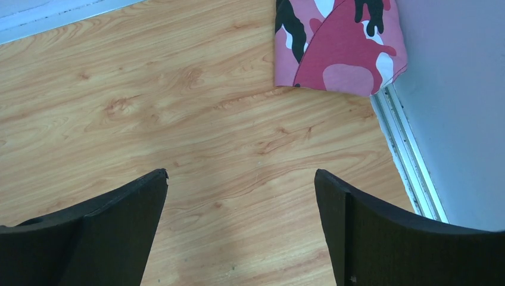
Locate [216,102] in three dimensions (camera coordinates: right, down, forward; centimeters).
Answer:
(-4.9, -5.7, 37.7)

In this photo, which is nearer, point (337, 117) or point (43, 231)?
point (43, 231)

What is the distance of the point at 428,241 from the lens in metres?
0.06

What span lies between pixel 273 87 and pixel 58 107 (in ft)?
1.05

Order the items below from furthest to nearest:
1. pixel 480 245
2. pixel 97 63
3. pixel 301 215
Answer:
pixel 97 63 → pixel 301 215 → pixel 480 245

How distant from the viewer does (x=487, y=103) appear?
10.96 inches

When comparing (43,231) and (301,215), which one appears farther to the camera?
(301,215)

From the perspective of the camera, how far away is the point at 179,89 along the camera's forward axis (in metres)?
0.38

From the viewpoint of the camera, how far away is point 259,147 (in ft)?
1.21

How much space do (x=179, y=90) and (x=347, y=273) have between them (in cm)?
33.8

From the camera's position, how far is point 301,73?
347mm

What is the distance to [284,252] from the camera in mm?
353

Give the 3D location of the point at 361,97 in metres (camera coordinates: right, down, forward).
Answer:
(0.165, -0.065, 0.378)

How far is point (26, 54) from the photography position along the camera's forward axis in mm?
385

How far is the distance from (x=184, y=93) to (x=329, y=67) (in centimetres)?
20.6

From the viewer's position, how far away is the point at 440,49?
0.31m

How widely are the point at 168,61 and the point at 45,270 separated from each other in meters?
0.36
